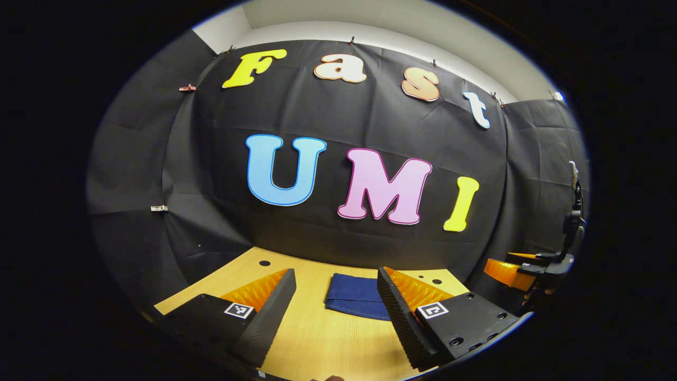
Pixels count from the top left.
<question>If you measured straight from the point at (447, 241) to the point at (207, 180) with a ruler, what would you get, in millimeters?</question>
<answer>about 1240 millimeters</answer>
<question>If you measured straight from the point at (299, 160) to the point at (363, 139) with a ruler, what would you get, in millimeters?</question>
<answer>about 254 millimeters</answer>
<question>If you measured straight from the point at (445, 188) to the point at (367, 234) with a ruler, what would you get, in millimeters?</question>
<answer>about 406 millimeters</answer>
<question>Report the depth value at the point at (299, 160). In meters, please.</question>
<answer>about 0.613 meters</answer>
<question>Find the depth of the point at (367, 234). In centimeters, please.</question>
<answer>about 69.4 centimeters</answer>
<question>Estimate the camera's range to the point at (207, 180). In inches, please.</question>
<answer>about 25.5 inches</answer>
